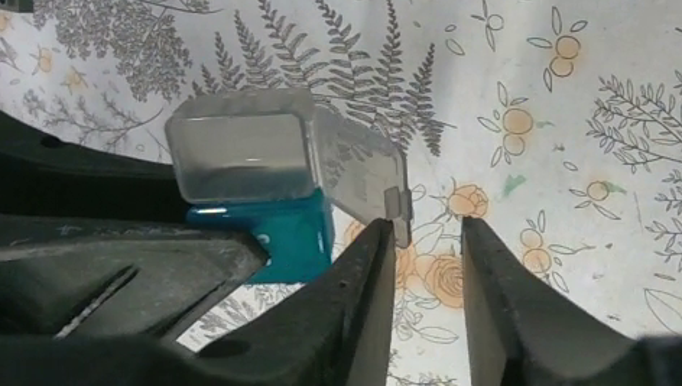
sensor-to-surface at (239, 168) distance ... 7.0 in
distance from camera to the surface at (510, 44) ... 9.6 in
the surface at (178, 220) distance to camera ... 8.4 in
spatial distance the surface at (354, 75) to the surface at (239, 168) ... 5.0 in
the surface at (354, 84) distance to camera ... 11.5 in
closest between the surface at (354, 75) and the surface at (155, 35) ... the surface at (354, 75)
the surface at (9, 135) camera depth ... 8.7 in
